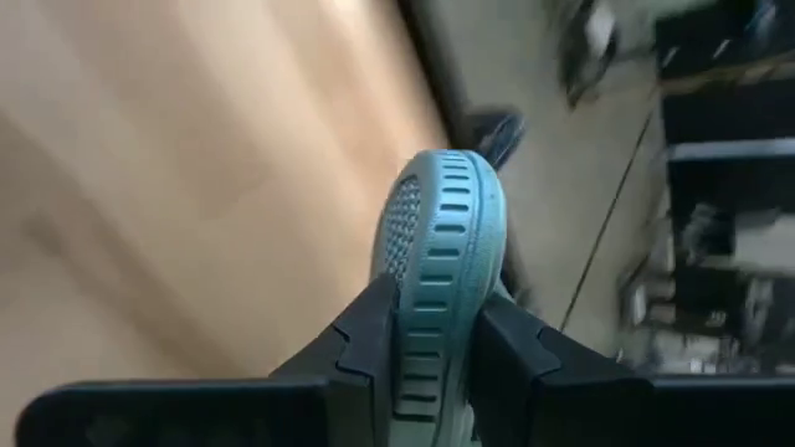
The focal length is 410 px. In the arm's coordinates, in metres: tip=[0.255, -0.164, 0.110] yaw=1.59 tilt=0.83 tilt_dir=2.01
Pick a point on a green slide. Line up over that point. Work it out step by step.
Green slide: at (437, 248)
Spot straight below the gripper: (238, 250)
Error right in the image ≈ -0.019 m, ignoring height (the point only appears right of the landing spot because of the viewpoint)
Error up in the image ≈ 0.014 m
Image right, in the arm's axes = (cos(yaw), sin(yaw)) = (cos(1.59), sin(1.59)) = (-0.019, 1.000)
Image up, in the arm's axes = (-sin(yaw), cos(yaw)) = (-1.000, -0.019)
Move = error right * image right + error up * image up = -0.019 * (-0.019, 1.000) + 0.014 * (-1.000, -0.019) = (-0.014, -0.019) m
New position = tip + move = (0.255, -0.164) + (-0.014, -0.019) = (0.241, -0.183) m
Length of the move = sqrt((-0.014)^2 + (-0.019)^2) = 0.024 m
Lined up before moving (within 0.02 m)? 0.024 >= 0.02, so no
